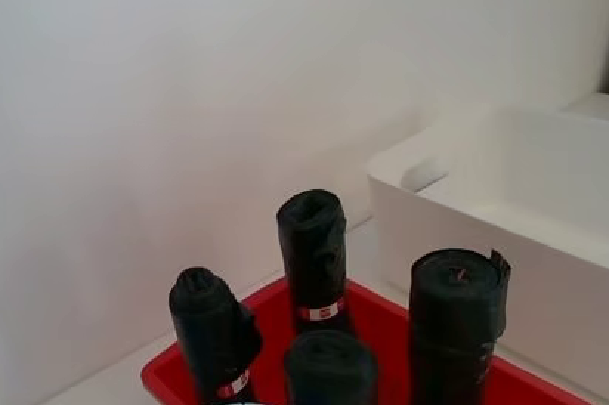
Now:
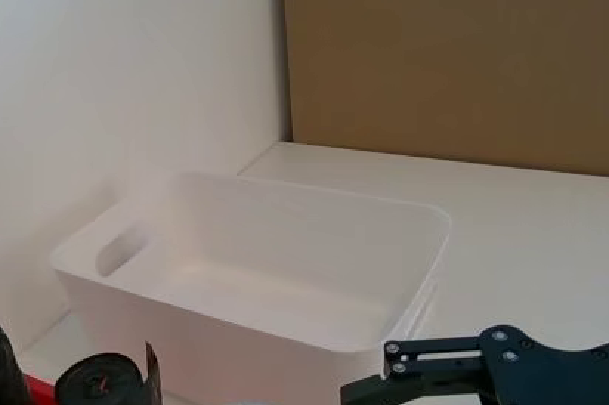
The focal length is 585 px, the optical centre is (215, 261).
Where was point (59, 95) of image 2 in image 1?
[395, 10]
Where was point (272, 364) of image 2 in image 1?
[606, 308]
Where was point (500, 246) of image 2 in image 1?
out of view
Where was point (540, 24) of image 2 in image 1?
out of view
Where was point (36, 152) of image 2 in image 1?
[361, 66]
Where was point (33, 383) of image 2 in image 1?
hidden
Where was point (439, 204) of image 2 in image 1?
out of view
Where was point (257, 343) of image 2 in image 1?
[596, 282]
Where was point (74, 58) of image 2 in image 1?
out of view
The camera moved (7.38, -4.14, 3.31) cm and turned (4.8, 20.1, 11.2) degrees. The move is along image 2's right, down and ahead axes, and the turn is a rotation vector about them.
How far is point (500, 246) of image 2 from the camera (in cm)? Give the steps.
Same point in image 1: out of view, so can't triangulate
Depth ≈ 62.0 cm
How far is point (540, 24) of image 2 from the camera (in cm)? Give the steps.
Same point in image 1: out of view, so can't triangulate
Depth ≈ 67.0 cm
